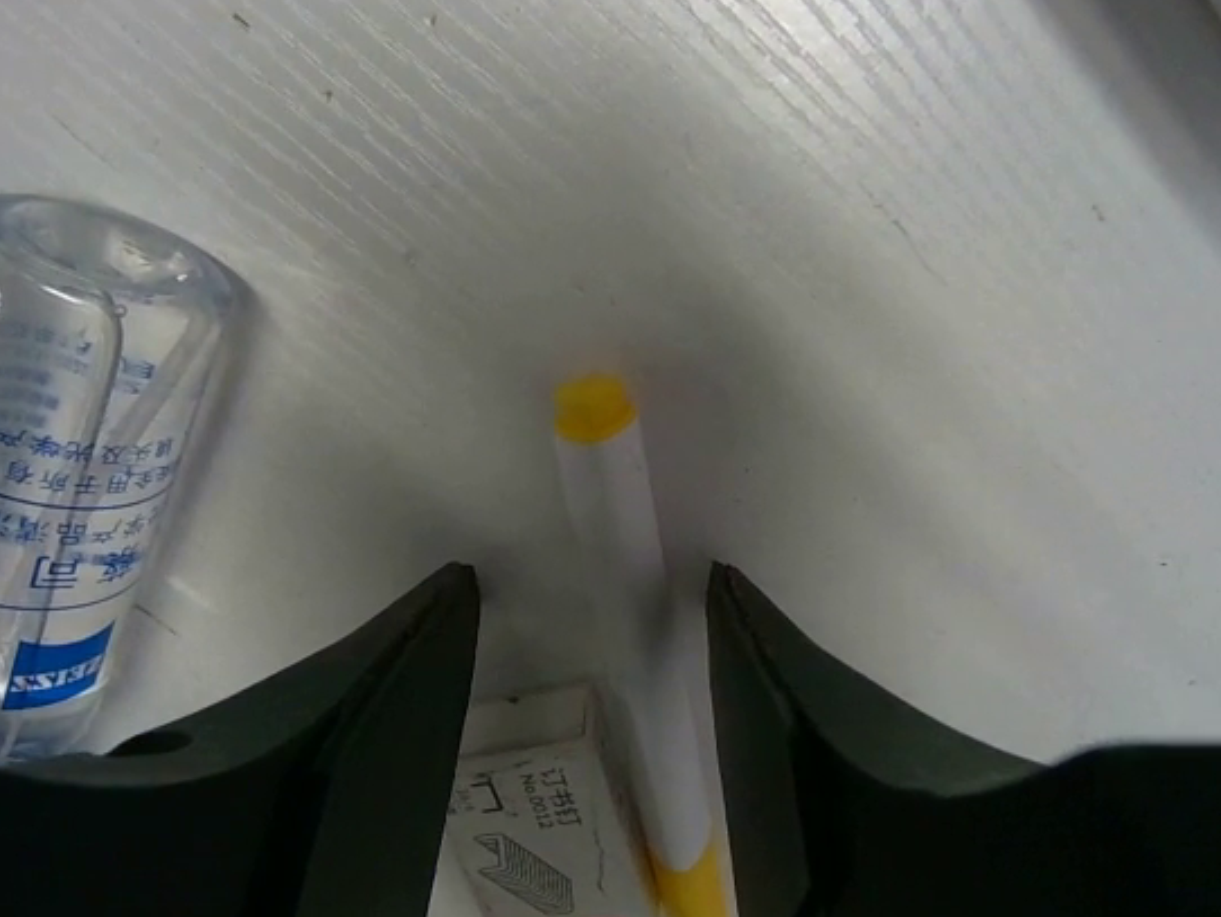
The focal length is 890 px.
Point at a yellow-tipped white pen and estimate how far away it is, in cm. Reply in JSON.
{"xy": [598, 429], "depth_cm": 12.9}
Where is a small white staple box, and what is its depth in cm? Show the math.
Location: (544, 834)
Endpoints: (459, 857), (634, 813)
Size in the image = sqrt((634 - 459)^2 + (857 - 813)^2) = 180 px
Physical size: about 3.2 cm
Depth = focal length * physical size / size in the image = 890 * 3.2 / 180 = 15.8 cm
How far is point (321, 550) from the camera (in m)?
0.15
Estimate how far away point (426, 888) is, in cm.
11.1
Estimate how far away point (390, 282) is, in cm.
12.9
